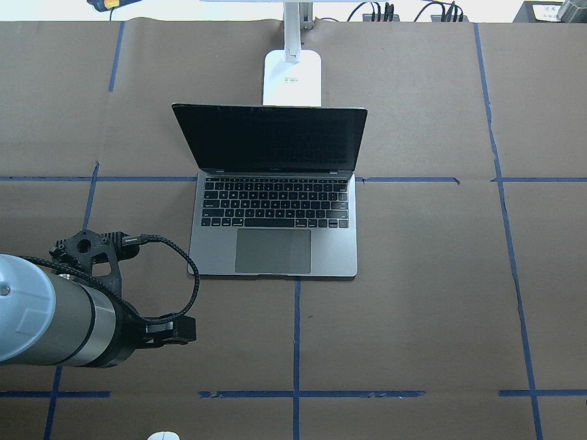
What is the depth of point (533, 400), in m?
0.757
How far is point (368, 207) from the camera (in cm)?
87.9
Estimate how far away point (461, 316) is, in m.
0.801
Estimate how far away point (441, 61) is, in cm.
100.4
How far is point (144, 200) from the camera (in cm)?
88.3
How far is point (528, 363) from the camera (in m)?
0.779
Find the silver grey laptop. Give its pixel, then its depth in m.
(275, 192), 0.877 m
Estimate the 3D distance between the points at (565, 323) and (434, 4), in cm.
85.0
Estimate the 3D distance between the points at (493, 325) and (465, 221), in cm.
20.1
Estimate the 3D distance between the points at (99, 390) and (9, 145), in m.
0.538
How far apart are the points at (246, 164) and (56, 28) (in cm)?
57.1
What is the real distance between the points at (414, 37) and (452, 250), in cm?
50.7
